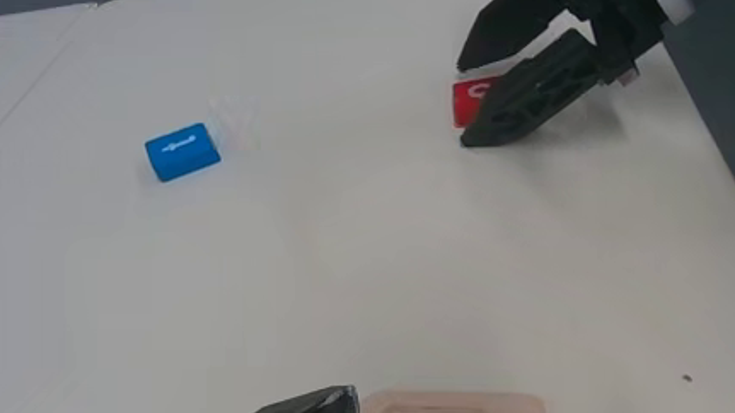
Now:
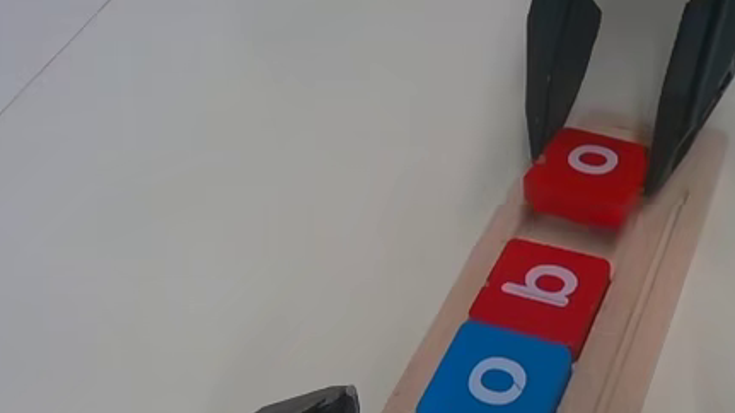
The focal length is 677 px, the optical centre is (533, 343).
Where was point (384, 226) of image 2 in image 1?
out of view
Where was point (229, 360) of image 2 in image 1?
out of view
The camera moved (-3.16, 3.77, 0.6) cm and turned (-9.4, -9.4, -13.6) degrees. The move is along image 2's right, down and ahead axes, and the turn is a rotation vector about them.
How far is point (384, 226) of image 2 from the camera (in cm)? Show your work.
Match in image 1: out of view, so can't triangulate
Depth ≈ 20.6 cm
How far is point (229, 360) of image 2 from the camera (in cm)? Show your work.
Match in image 1: out of view, so can't triangulate
Depth ≈ 18.2 cm
